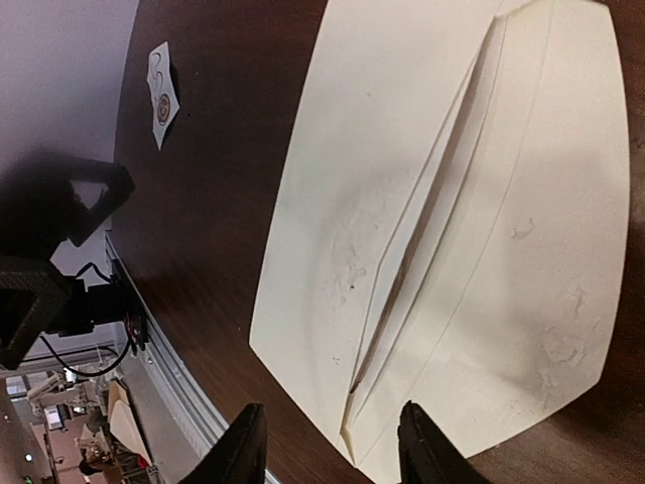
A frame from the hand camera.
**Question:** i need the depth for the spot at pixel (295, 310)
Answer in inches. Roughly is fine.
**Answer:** 7 in

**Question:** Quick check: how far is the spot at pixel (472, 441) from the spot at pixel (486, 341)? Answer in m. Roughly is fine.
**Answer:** 0.04 m

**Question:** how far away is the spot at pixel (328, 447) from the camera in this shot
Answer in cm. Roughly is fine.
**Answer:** 18 cm

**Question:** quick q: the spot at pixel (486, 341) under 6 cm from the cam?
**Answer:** no

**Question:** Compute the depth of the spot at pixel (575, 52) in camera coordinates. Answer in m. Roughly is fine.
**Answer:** 0.08 m

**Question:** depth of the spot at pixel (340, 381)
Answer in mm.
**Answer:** 160 mm

